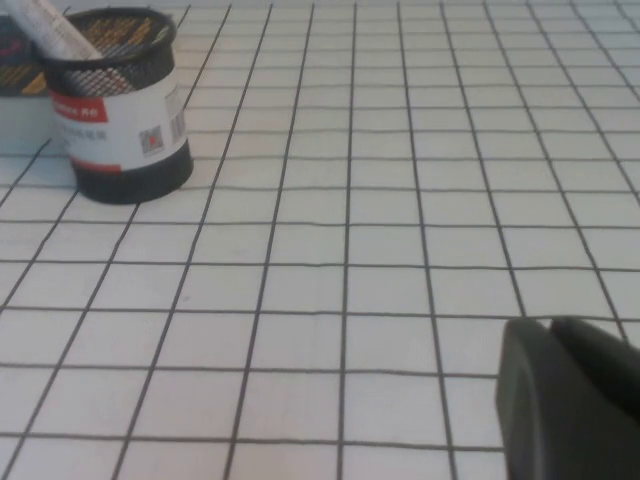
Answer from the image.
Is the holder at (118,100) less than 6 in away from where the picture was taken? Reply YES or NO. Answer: NO
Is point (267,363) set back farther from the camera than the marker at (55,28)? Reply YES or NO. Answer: NO
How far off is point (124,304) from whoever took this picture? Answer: The distance between the lens and point (124,304) is 13.5 in.
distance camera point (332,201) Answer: Looking through the camera, point (332,201) is about 16.2 in away.
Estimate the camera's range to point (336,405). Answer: Measured from the camera, point (336,405) is 11.3 in away.
